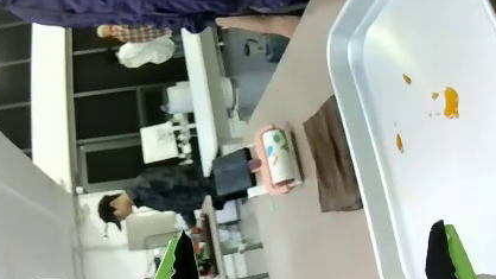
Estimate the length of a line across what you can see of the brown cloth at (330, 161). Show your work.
Physical span ≈ 16.1 cm
Endpoints: (319, 109), (342, 211)
Apparent span = sqrt((342 - 319)^2 + (211 - 109)^2) = 105 px
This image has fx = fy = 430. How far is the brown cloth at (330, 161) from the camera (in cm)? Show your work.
Depth = focal length * physical span / apparent span = 430 * 16.1 / 105 = 65.9 cm
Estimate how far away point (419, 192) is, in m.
0.431
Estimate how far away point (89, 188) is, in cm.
595.5
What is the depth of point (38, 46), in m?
5.981
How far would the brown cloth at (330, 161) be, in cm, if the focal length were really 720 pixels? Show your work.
Depth = focal length * physical span / apparent span = 720 * 16.1 / 105 = 110.4 cm
